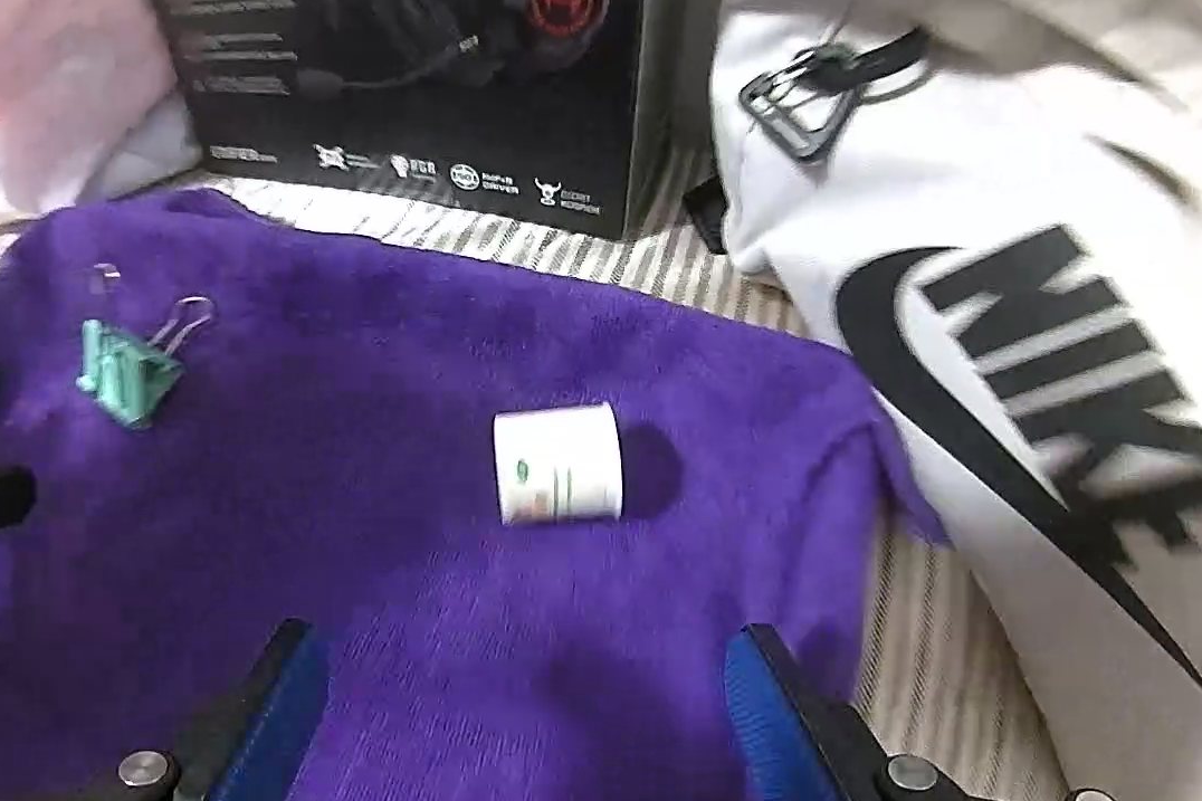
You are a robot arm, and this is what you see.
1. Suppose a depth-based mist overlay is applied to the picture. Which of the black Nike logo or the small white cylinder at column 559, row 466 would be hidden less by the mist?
the black Nike logo
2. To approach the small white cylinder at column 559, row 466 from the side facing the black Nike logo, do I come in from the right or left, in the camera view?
right
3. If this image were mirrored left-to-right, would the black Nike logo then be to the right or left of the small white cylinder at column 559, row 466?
left
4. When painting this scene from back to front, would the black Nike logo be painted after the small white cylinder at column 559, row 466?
yes
